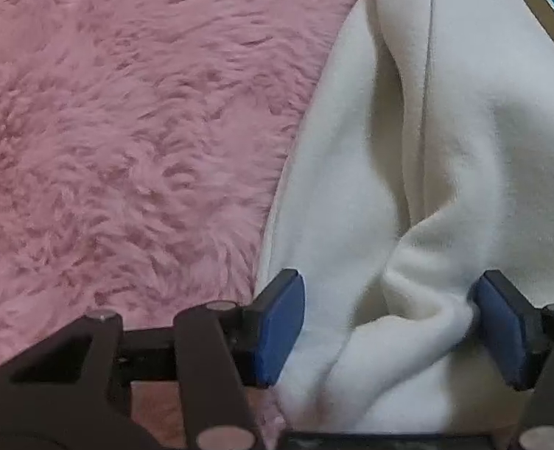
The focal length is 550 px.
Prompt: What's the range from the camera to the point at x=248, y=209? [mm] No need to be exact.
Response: 145 millimeters

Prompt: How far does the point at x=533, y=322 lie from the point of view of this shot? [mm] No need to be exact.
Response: 96 millimeters

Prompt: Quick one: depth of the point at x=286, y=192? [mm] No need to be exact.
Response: 144 millimeters

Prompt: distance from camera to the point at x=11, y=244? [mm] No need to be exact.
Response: 141 millimeters

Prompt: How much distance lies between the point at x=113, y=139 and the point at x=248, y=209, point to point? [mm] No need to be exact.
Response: 47 millimeters

